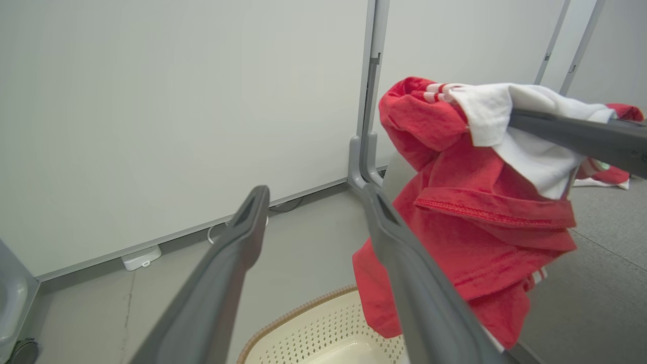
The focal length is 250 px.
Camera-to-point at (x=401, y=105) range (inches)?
6.3 inches from the camera.

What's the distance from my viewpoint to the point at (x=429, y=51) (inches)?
The depth is 32.9 inches.

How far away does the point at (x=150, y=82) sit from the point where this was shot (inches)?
I'd estimate 19.7 inches.

